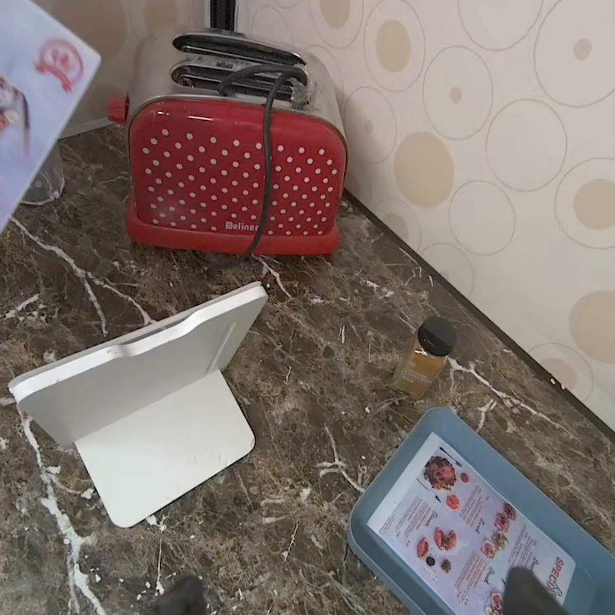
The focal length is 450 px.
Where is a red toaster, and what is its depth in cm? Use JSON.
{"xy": [193, 113], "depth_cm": 45.8}
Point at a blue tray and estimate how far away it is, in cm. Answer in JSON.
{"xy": [597, 585], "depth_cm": 49.6}
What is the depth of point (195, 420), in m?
0.460
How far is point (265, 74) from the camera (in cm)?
50.7
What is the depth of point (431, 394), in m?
0.582
